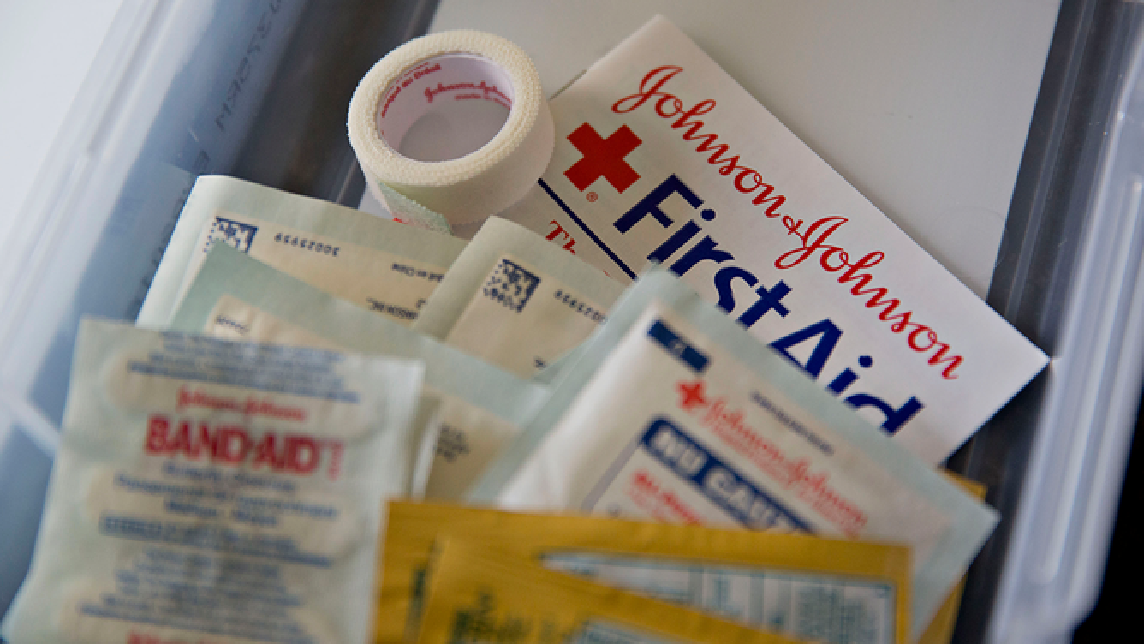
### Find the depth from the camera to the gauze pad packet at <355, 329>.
17.6 centimeters

